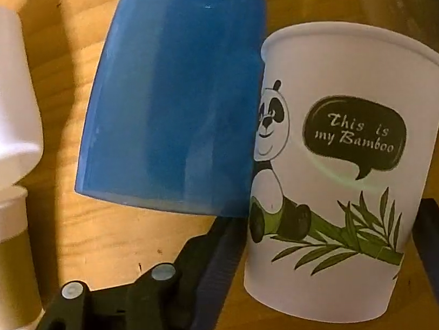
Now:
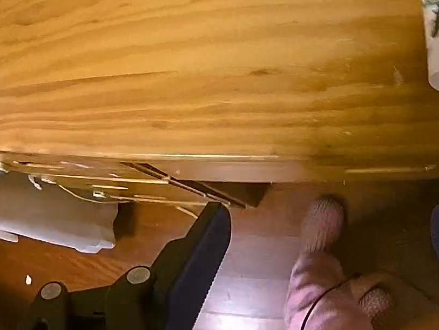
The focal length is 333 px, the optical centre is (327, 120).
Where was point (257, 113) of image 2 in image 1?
out of view
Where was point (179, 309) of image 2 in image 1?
on the gripper
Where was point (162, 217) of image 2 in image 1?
hidden
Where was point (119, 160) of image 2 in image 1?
out of view
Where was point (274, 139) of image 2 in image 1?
out of view
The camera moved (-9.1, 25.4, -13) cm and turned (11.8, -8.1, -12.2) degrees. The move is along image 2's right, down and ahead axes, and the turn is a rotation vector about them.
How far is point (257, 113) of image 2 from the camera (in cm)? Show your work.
In image 1: out of view, so can't triangulate
Depth by eye ≈ 20.5 cm
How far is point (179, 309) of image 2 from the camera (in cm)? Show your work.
In image 1: it moves with the camera, so can't triangulate
Depth by eye ≈ 6.8 cm
